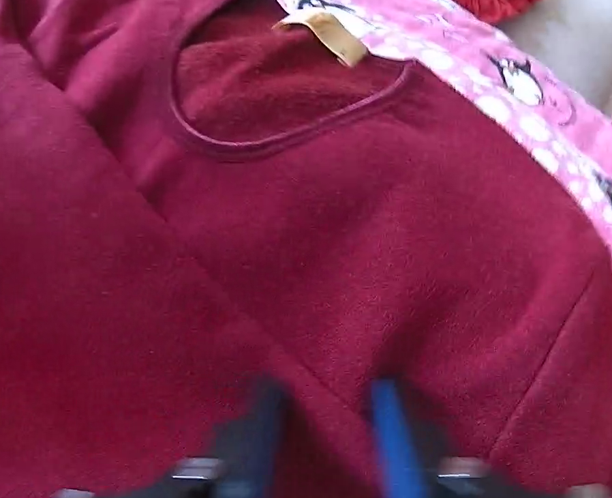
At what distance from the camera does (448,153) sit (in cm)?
15.1

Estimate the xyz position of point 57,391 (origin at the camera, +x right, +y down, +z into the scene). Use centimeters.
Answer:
(-6.9, 3.8, 9.7)

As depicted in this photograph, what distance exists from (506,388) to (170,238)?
0.369ft

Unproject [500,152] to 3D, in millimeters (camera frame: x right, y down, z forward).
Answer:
(79, -41, 156)

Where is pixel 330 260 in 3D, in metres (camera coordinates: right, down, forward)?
(0.007, 0.003, 0.129)

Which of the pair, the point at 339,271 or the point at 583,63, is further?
the point at 583,63

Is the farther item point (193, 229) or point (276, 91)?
point (276, 91)

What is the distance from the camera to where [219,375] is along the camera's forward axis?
0.108 meters

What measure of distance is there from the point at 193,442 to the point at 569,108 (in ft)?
0.918

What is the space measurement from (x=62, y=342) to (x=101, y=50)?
14.2 cm

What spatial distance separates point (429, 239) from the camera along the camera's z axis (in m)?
0.127

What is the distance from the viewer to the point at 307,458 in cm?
9.8

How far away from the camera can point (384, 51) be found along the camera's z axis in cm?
20.3

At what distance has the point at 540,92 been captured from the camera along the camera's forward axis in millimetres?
229

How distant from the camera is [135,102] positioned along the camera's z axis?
0.158m

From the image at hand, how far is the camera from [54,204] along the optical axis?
0.120 meters

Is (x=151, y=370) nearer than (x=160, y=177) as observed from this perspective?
Yes

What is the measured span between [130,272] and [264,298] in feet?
0.136

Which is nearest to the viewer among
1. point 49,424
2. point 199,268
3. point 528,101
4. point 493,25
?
point 49,424

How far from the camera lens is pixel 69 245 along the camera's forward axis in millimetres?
116

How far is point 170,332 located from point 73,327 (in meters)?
0.029

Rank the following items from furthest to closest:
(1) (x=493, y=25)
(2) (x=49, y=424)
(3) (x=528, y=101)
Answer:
(1) (x=493, y=25) → (3) (x=528, y=101) → (2) (x=49, y=424)

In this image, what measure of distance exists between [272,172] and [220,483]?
0.100m
